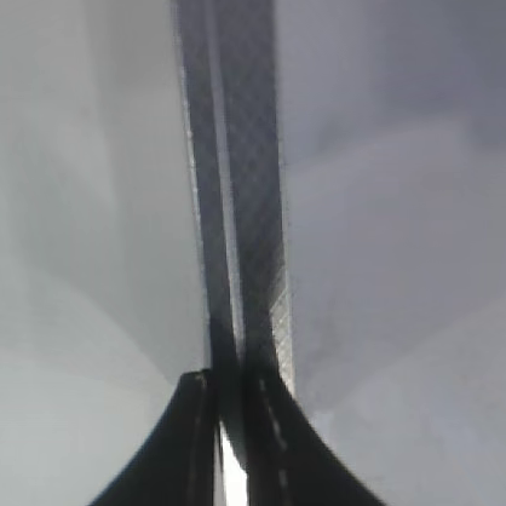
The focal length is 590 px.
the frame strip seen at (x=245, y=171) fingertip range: 5.4 cm
